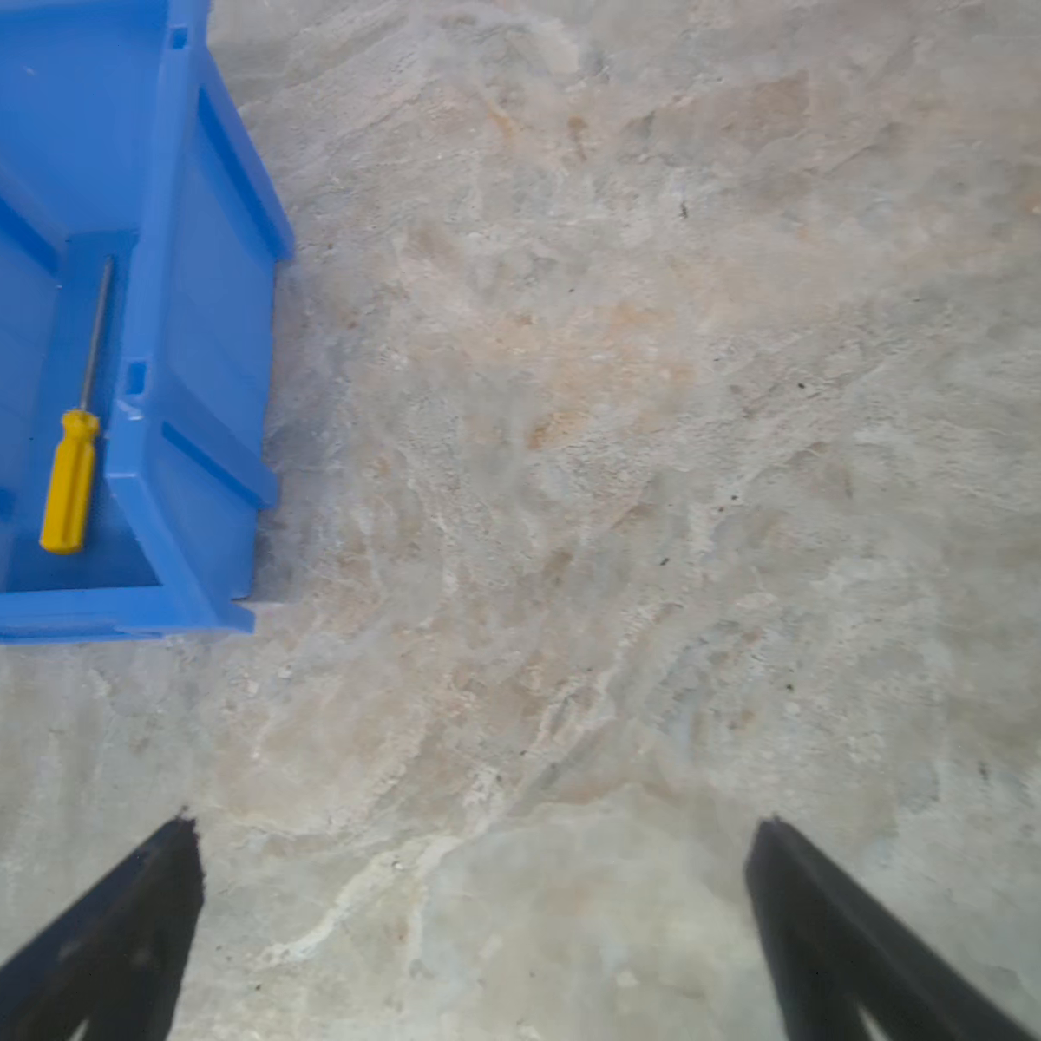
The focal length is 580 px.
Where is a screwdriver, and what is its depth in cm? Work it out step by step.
Location: (77, 449)
Opposite edges: (59, 553), (107, 257)
Span in pixels = sqrt((107 - 59)**2 + (553 - 257)**2) = 300 px
Actual span ~ 15.7 cm
Depth = focal length * actual span / span in pixels = 580 * 15.7 / 300 = 30.4 cm
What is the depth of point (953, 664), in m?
0.24
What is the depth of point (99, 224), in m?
0.32
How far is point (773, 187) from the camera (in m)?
0.31
